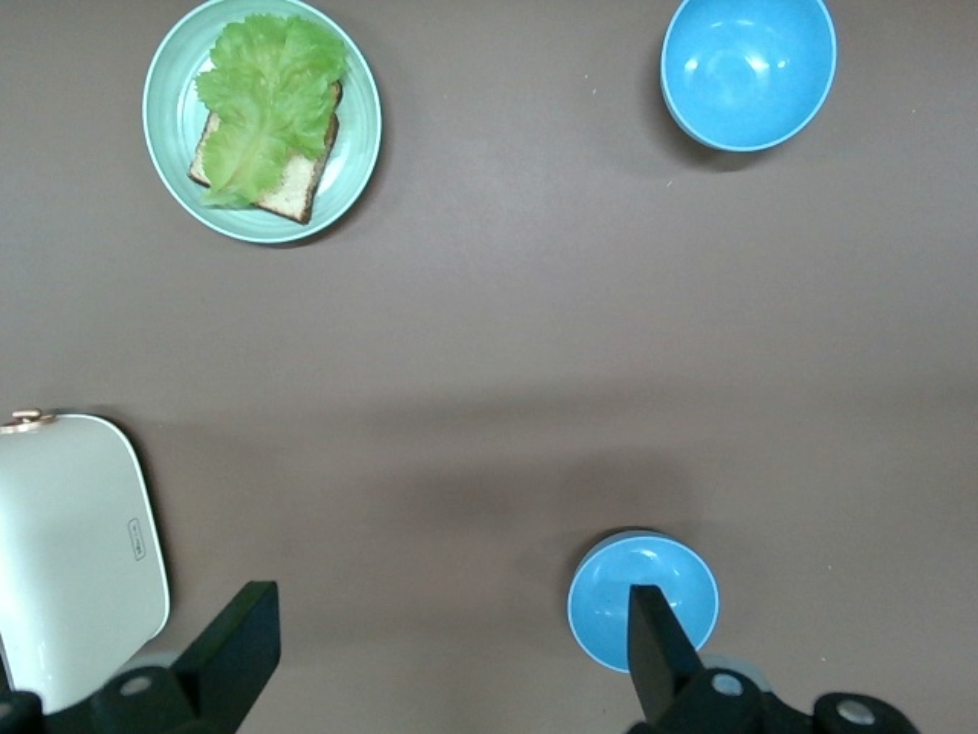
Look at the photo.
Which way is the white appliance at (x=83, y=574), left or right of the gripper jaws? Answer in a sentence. Compared with the jaws, the white appliance at (x=83, y=574) is off to the left.
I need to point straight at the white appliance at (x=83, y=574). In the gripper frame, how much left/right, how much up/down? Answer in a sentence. To center the white appliance at (x=83, y=574) on the tool axis, the gripper moves 12.3in left and 4.7in down.
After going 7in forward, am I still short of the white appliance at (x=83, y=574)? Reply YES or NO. YES
